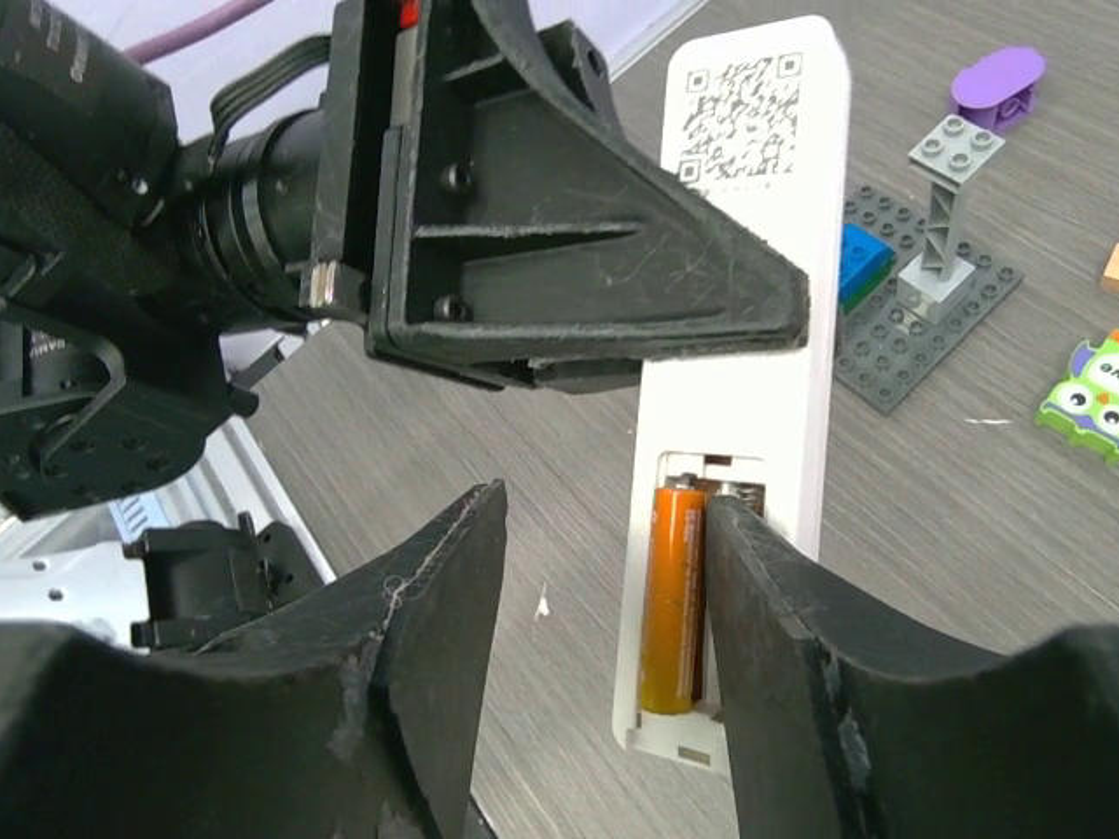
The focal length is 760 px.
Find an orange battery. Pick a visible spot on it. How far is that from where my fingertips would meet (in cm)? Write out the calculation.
Where the fingertips would meet: pixel (602, 507), depth ≈ 14.9 cm
Orange battery: pixel (672, 584), depth ≈ 14.5 cm
Forward = object depth - fingertip depth = 14.5 - 14.9 = -0.4 cm
Right of the fingertips ≈ 1.3 cm
Down from the fingertips ≈ 1.4 cm
Straight-line distance = √(forward² + right² + down²) = √((-0.4)² + 1.3² + 1.4²) = 2.0 cm
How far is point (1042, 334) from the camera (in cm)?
46.1
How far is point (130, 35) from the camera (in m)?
0.47
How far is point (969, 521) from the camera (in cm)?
42.7
